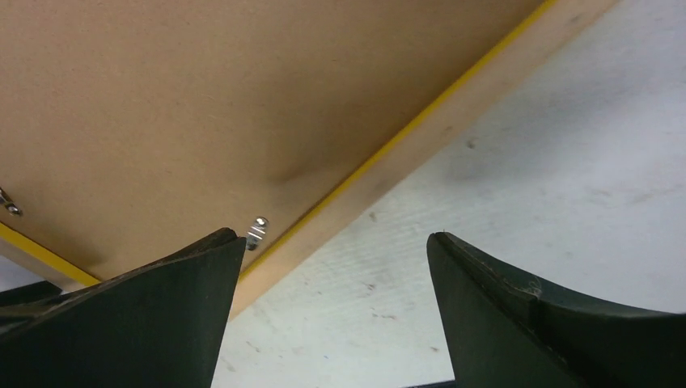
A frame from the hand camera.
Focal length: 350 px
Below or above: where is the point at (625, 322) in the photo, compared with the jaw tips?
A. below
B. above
A
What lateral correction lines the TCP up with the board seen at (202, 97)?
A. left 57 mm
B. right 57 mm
A
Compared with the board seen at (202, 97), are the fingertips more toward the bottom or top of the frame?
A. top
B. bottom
B
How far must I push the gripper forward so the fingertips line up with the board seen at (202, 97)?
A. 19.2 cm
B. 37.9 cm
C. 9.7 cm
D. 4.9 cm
D
